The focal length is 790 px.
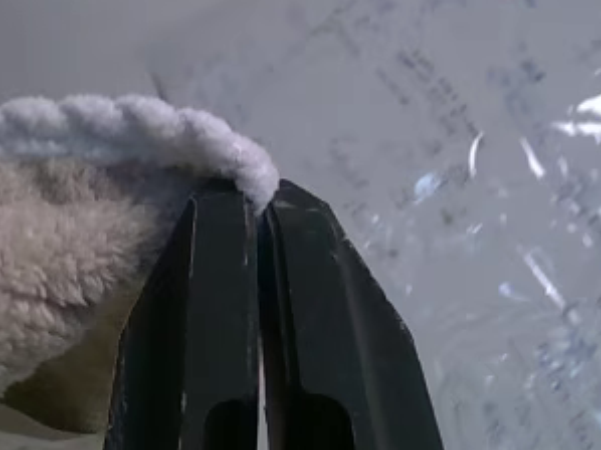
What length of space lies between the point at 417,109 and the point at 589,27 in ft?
0.912

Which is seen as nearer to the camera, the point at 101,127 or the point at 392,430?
the point at 392,430

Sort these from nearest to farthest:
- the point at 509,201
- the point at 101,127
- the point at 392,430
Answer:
the point at 392,430 < the point at 101,127 < the point at 509,201

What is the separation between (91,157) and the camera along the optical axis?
0.430 feet

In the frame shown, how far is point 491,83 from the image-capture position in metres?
1.207

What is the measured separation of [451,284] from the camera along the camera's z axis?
1.153 metres

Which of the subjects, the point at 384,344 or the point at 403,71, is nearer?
the point at 384,344

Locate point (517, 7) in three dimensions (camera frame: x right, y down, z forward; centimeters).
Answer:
(32.3, -32.8, 122.8)

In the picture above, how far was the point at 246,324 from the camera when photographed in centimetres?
9.3

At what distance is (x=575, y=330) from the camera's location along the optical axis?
1.138 meters

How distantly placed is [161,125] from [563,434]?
108.3 centimetres

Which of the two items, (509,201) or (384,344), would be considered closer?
(384,344)

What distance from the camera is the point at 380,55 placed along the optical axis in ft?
4.023

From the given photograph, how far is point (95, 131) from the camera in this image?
13.0 cm

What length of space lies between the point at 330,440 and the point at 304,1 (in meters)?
1.233

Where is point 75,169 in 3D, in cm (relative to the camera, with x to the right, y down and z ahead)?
(-3.8, -0.9, 13.1)

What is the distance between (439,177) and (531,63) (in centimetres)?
22.1

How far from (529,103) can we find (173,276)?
1164 mm

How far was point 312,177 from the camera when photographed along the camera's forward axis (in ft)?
3.917

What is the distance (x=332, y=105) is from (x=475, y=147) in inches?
8.34

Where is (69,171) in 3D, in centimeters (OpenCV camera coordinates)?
(-3.9, -0.9, 13.1)

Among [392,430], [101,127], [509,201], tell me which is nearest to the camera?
[392,430]

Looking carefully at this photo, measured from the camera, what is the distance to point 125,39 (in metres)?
1.300
